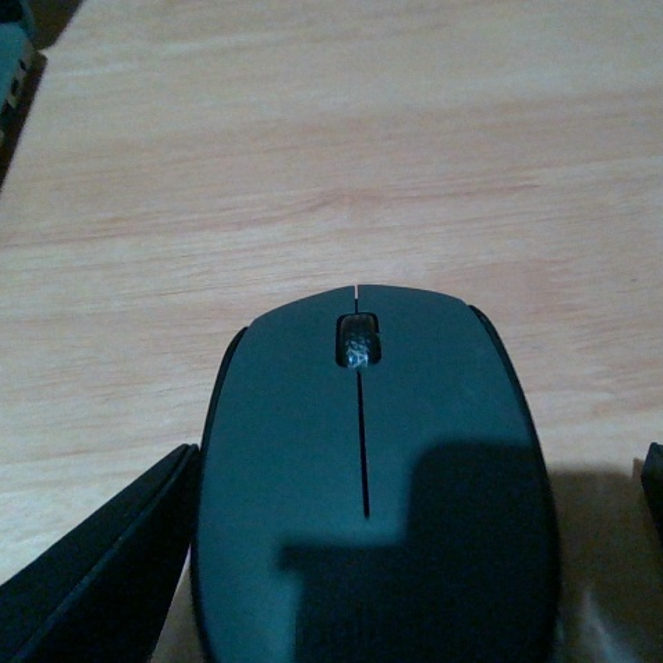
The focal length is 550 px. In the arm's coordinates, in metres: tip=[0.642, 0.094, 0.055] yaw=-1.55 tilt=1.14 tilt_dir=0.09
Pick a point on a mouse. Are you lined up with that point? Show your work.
Mouse: pixel (376, 485)
Where the gripper would land if it went straight down: (408, 461)
Gap right in the picture: about -0.004 m
Gap up in the picture: about -0.010 m
Picture right, in the arm's axes = (cos(yaw), sin(yaw)) = (cos(-1.55), sin(-1.55)) = (0.021, -1.000)
Picture up, in the arm's axes = (-sin(yaw), cos(yaw)) = (1.000, 0.021)
Move = gap right * picture right + gap up * picture up = -0.004 * (0.021, -1.000) + (-0.010) * (1.000, 0.021) = (-0.010, 0.004) m
Target = tip + move = (0.642, 0.094) + (-0.010, 0.004) = (0.632, 0.098) m
Length of the move = sqrt((-0.010)^2 + 0.004^2) = 0.011 m
Lined up (within 0.02 m)? 0.011 < 0.02, so yes
